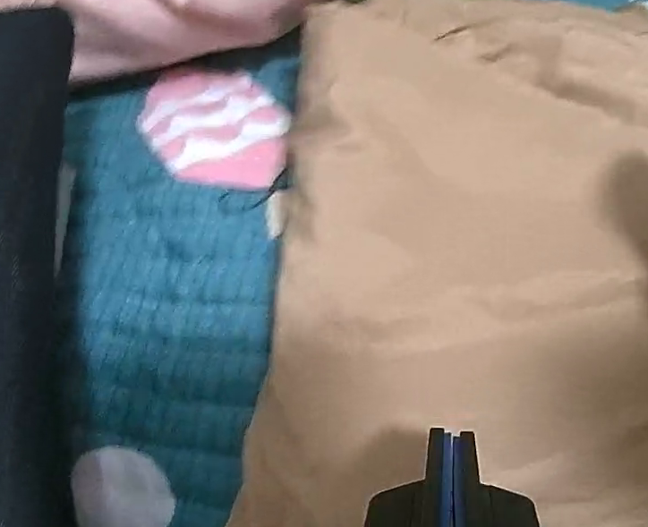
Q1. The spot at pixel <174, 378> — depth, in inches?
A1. 7.7 in

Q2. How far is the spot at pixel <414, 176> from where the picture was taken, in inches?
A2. 7.0 in

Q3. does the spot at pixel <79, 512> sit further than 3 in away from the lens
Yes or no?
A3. Yes

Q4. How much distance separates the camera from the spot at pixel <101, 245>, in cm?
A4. 23.3 cm

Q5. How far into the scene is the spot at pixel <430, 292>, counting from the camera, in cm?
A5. 15.7 cm

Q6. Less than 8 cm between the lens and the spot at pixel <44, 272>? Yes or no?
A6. No

